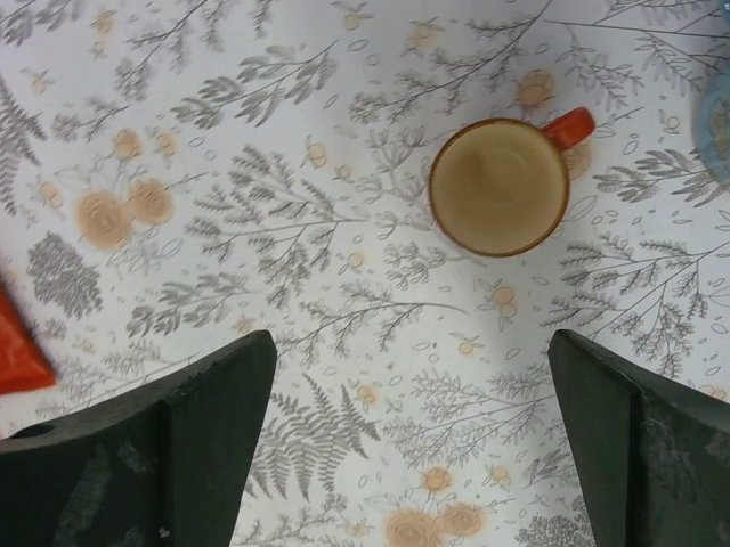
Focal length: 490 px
how far away is pixel (x=210, y=204) from the camera in this shot
Report lengths in cm.
Answer:
Pixel (x=210, y=204) sits about 32.6 centimetres away.
how far between pixel (x=210, y=204) and pixel (x=593, y=407)
Report lengths in cm.
Answer:
I'd say 27.5 centimetres.
How far off is pixel (x=316, y=410) from pixel (x=81, y=184)? Report lengths in cm.
Answer:
Straight line: 22.0 centimetres.
Is pixel (x=215, y=419) more in the foreground than pixel (x=316, y=410)? (yes/no)
Answer:
yes
Does the camera see pixel (x=593, y=407) at a greater distance than pixel (x=81, y=184)? (yes/no)
Answer:
no
